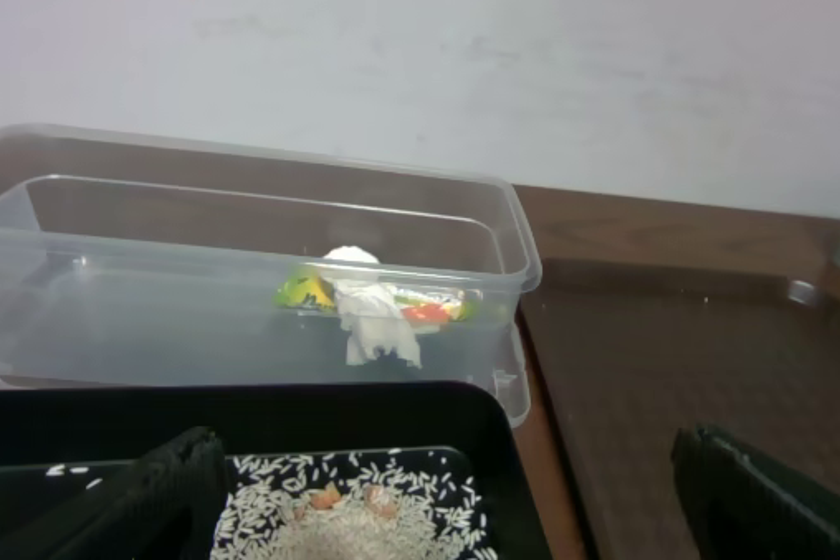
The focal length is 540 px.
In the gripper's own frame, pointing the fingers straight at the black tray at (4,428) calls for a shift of 0.197 m to the left and 0.098 m down.
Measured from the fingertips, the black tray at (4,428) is 0.246 m away.
